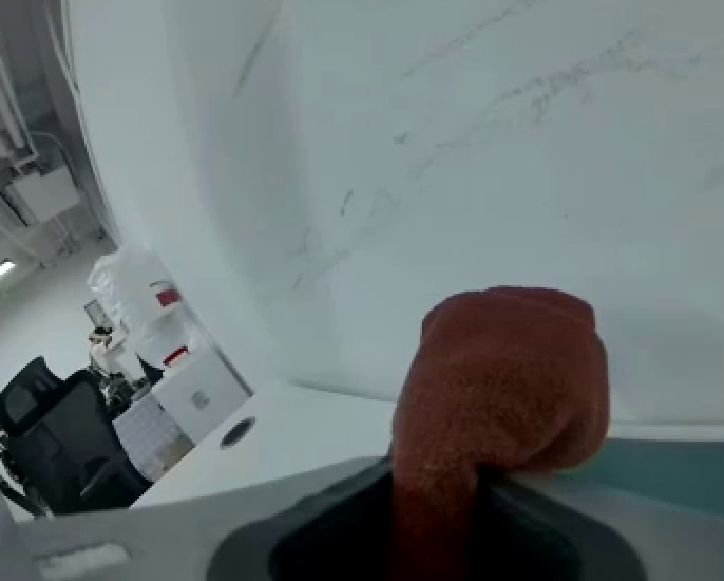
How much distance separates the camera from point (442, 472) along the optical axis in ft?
0.265

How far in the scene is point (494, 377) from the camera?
3.56 inches

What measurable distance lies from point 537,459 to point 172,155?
0.590 m

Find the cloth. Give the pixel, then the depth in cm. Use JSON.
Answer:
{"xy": [501, 372], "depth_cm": 9.1}

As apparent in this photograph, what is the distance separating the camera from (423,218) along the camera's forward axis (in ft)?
0.578

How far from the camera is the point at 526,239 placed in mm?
134

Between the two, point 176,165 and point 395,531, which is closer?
point 395,531

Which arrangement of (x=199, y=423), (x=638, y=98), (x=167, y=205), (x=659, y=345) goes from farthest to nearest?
(x=199, y=423) > (x=167, y=205) > (x=659, y=345) > (x=638, y=98)

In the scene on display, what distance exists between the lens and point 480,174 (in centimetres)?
13.7

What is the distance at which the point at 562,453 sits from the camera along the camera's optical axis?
0.087 m

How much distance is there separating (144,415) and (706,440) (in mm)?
3245

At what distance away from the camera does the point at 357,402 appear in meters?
0.345

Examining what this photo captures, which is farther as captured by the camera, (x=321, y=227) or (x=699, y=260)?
(x=321, y=227)

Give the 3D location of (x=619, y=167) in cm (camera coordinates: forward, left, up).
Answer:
(9.1, -9.3, 4.7)

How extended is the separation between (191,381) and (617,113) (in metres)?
1.349

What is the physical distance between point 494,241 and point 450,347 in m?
0.072

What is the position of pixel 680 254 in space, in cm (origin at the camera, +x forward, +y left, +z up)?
(8.4, -11.9, 1.5)

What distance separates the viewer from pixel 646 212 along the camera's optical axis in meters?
0.089
